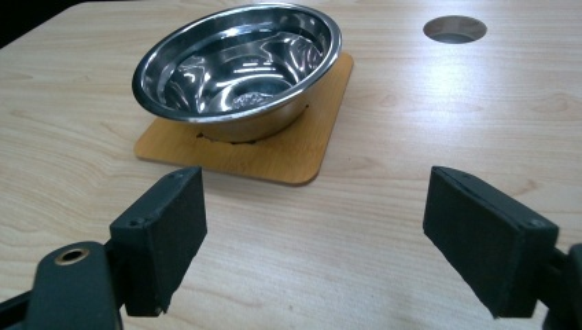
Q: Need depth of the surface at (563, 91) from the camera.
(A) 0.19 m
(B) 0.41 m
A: (A) 0.19 m
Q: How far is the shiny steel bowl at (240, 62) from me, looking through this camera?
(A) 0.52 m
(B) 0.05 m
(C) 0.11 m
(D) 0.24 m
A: (D) 0.24 m
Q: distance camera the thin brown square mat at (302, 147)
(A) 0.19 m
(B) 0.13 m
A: (A) 0.19 m
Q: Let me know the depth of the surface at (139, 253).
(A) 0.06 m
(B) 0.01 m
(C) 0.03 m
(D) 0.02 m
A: (A) 0.06 m
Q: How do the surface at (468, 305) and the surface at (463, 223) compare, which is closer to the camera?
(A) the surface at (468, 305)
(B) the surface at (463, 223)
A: (B) the surface at (463, 223)
